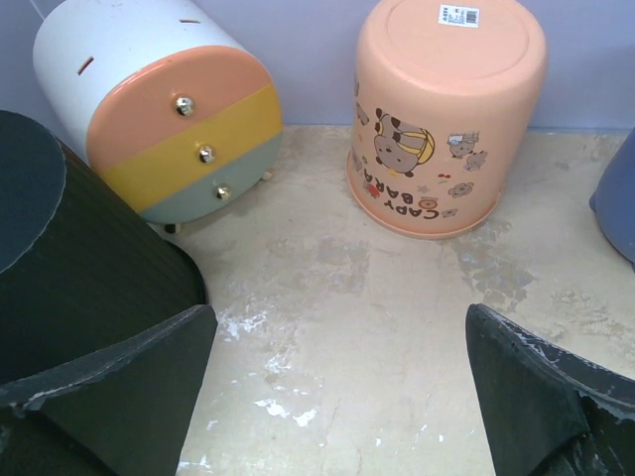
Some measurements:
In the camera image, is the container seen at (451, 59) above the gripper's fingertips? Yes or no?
Yes.
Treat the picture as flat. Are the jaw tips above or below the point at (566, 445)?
Above.
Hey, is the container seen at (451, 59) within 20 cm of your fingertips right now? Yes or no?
No.
